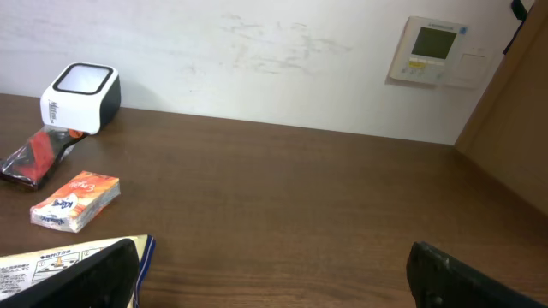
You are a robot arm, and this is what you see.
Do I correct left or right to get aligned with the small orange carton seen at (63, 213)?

The small orange carton seen at (63, 213)? left.

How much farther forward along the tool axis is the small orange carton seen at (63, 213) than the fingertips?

It's 157 mm.

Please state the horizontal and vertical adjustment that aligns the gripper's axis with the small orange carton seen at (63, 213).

You'd move 214 mm left and 102 mm down.

